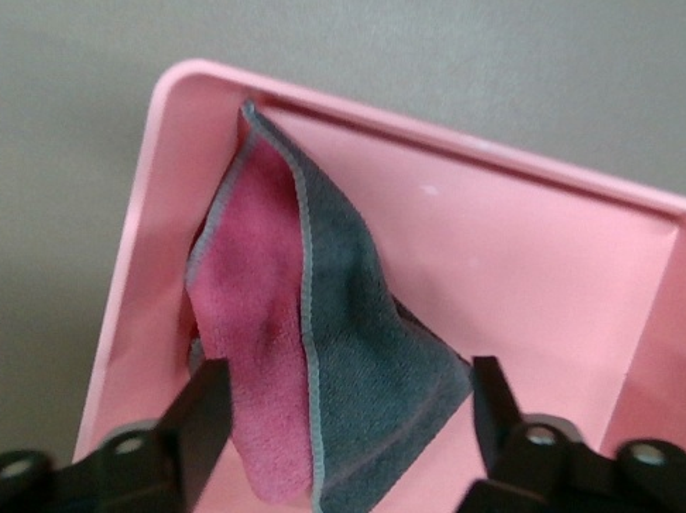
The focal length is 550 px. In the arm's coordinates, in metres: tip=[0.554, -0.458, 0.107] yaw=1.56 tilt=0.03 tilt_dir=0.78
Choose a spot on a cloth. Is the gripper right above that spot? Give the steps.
Cloth: pixel (316, 317)
Where the gripper would land: (358, 288)
Error right in the image ≈ -0.018 m
Error up in the image ≈ -0.009 m
Image right, in the arm's axes = (cos(yaw), sin(yaw)) = (cos(1.56), sin(1.56)) = (0.011, 1.000)
Image up, in the arm's axes = (-sin(yaw), cos(yaw)) = (-1.000, 0.011)
Move = error right · image right + error up · image up = -0.018 · (0.011, 1.000) + (-0.009) · (-1.000, 0.011) = (0.009, -0.018) m
Goal = tip + move = (0.554, -0.458) + (0.009, -0.018) = (0.563, -0.476) m
Length of the move = √(0.009² + (-0.018)²) = 0.02012 m
Lined up (within 0.02 m)? 0.02012 ≥ 0.02, so no
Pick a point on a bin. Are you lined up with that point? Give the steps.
Bin: pixel (147, 203)
Where the gripper would land: (358, 288)
Error right in the image ≈ -0.065 m
Error up in the image ≈ 0.050 m
Image right, in the arm's axes = (cos(yaw), sin(yaw)) = (cos(1.56), sin(1.56)) = (0.011, 1.000)
Image up, in the arm's axes = (-sin(yaw), cos(yaw)) = (-1.000, 0.011)
Move = error right · image right + error up · image up = -0.065 · (0.011, 1.000) + 0.050 · (-1.000, 0.011) = (-0.051, -0.064) m
Goal = tip + move = (0.554, -0.458) + (-0.051, -0.064) = (0.503, -0.522) m
Length of the move = √((-0.051)² + (-0.064)²) = 0.082 m
Lined up (within 0.02 m)? 0.082 ≥ 0.02, so no
